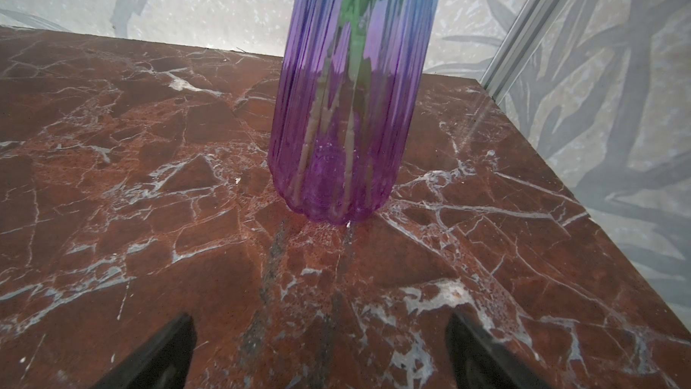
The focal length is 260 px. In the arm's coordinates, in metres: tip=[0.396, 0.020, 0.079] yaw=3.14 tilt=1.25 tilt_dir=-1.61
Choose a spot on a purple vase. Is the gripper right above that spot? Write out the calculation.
Purple vase: pixel (341, 114)
Where the gripper would land: (302, 368)
Offset right in the picture: about 0.014 m
Offset up in the picture: about 0.099 m
Picture right, in the arm's axes = (cos(yaw), sin(yaw)) = (cos(3.14), sin(3.14)) = (-1.000, 0.002)
Picture up, in the arm's axes = (-sin(yaw), cos(yaw)) = (-0.002, -1.000)
Move = offset right * picture right + offset up * picture up = 0.014 * (-1.000, 0.002) + 0.099 * (-0.002, -1.000) = (-0.014, -0.099) m
New position = tip + move = (0.396, 0.020) + (-0.014, -0.099) = (0.382, -0.079) m
Distance to move = sqrt((-0.014)^2 + (-0.099)^2) = 0.100 m
Lined up (within 0.02 m)? 0.100 >= 0.02, so no
